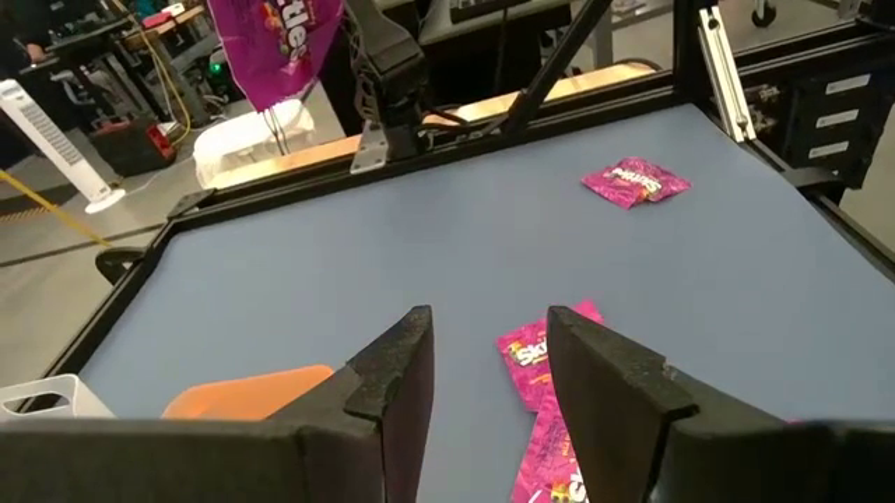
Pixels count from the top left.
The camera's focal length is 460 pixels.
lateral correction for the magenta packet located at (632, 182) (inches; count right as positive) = 6.7
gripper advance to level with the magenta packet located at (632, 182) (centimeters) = 35.6
